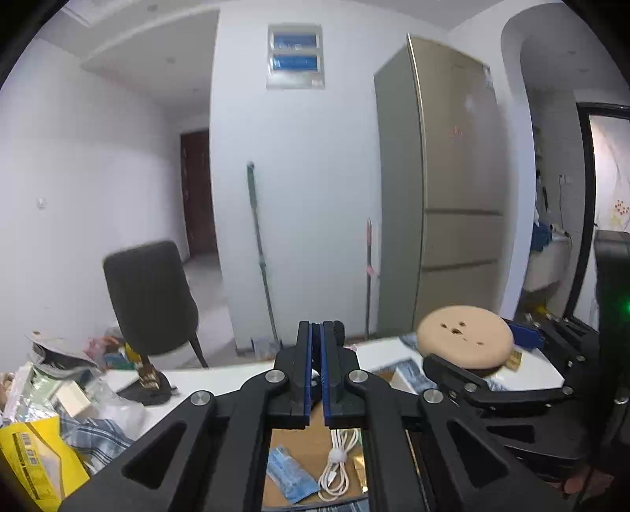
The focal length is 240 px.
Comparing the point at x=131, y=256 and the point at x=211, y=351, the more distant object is the point at x=211, y=351.
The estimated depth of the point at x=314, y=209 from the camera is 133 cm.
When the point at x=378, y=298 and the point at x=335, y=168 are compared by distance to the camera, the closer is the point at x=335, y=168.
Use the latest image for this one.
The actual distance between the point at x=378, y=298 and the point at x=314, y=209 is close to 72 cm.
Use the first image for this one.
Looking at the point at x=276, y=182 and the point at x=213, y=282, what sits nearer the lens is the point at x=276, y=182.
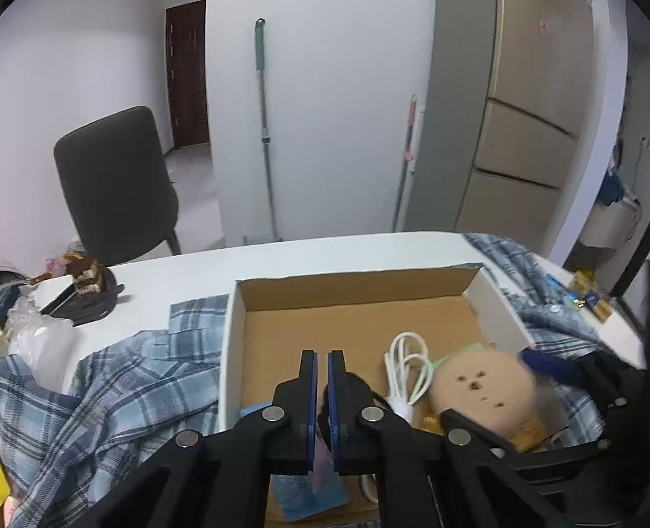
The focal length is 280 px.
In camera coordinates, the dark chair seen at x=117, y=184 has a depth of 68 cm.
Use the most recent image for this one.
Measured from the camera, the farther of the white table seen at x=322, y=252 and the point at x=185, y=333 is the white table seen at x=322, y=252.
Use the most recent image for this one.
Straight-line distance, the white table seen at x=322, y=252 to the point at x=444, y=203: 89 cm.
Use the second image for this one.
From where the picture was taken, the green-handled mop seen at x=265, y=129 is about 109 cm away.
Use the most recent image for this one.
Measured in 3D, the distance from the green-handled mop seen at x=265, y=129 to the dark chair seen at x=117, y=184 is 66 cm.
